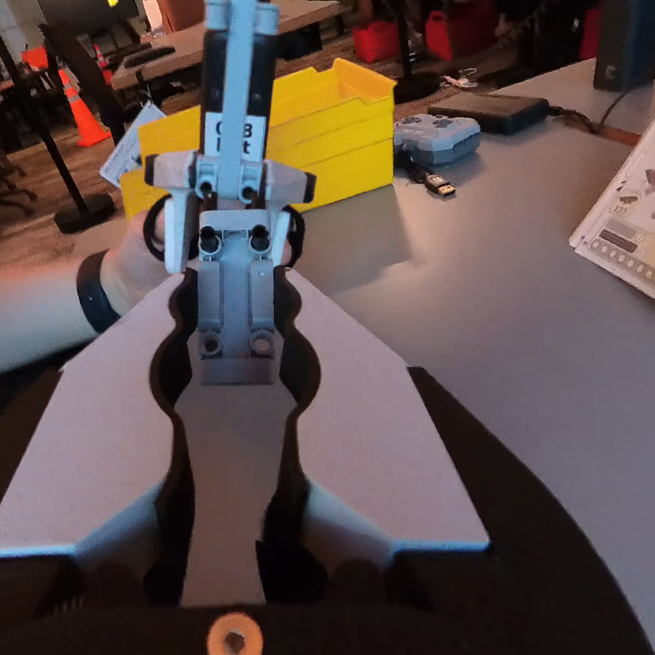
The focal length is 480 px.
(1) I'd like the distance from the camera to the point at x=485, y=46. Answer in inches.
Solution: 138.7 in
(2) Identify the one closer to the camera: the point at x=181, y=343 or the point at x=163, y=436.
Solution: The point at x=163, y=436
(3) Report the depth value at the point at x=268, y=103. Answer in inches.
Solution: 11.6 in
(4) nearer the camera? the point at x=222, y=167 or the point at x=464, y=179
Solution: The point at x=222, y=167
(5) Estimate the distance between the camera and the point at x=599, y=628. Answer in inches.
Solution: 2.5 in
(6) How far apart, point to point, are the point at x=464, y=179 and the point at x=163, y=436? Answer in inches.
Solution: 19.1 in
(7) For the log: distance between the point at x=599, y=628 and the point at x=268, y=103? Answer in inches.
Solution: 11.9 in
